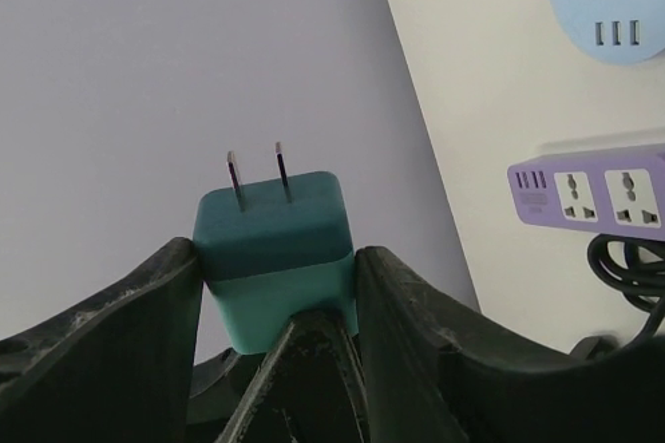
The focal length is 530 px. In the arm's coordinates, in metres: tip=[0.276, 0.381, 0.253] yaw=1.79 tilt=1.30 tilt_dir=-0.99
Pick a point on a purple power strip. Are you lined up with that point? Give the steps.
Purple power strip: at (638, 193)
Going straight down, the gripper lands: right of the picture
Gap right in the picture ≈ -0.007 m
Gap up in the picture ≈ -0.128 m
Picture right, in the arm's axes = (cos(yaw), sin(yaw)) = (cos(1.79), sin(1.79)) = (-0.217, 0.976)
Picture up, in the arm's axes = (-sin(yaw), cos(yaw)) = (-0.976, -0.217)
Move = gap right * picture right + gap up * picture up = -0.007 * (-0.217, 0.976) + (-0.128) * (-0.976, -0.217) = (0.126, 0.021) m
New position = tip + move = (0.276, 0.381) + (0.126, 0.021) = (0.402, 0.402) m
Length of the move = sqrt(0.126^2 + 0.021^2) = 0.128 m
Lined up (within 0.02 m)? 0.128 >= 0.02, so no
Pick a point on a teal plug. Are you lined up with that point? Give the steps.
Teal plug: at (273, 241)
Going straight down, the gripper lands: right of the picture
Gap right in the picture ≈ 0.001 m
Gap up in the picture ≈ 0.016 m
Picture right, in the arm's axes = (cos(yaw), sin(yaw)) = (cos(1.79), sin(1.79)) = (-0.217, 0.976)
Picture up, in the arm's axes = (-sin(yaw), cos(yaw)) = (-0.976, -0.217)
Move = gap right * picture right + gap up * picture up = 0.001 * (-0.217, 0.976) + 0.016 * (-0.976, -0.217) = (-0.016, -0.002) m
New position = tip + move = (0.276, 0.381) + (-0.016, -0.002) = (0.260, 0.379) m
Length of the move = sqrt((-0.016)^2 + (-0.002)^2) = 0.016 m
Lined up (within 0.02 m)? 0.016 < 0.02, so yes
